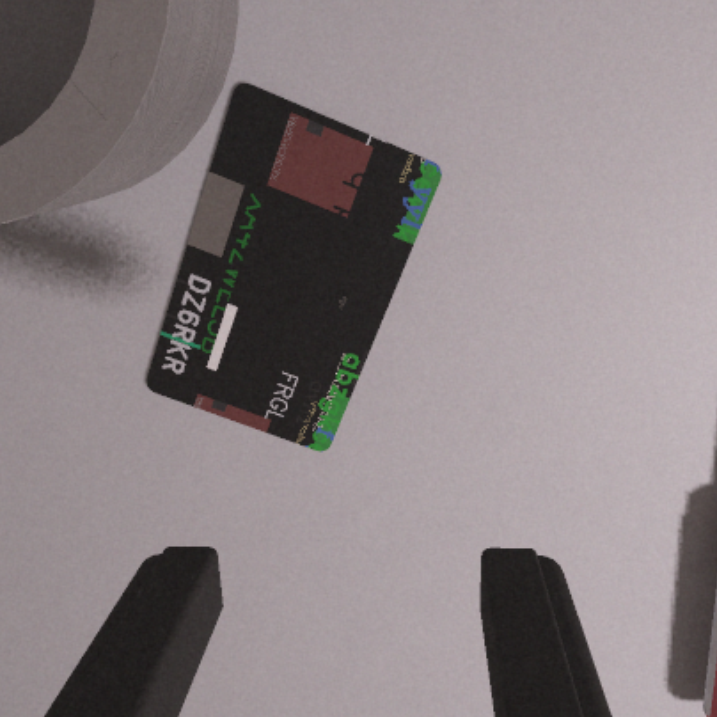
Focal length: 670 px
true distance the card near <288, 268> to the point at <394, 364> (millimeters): 39
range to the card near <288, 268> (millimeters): 177
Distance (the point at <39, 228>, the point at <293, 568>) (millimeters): 120
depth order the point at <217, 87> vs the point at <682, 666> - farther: point at <682, 666>
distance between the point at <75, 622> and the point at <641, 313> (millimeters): 196
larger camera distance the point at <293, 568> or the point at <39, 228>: point at <293, 568>
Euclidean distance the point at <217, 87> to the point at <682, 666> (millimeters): 221
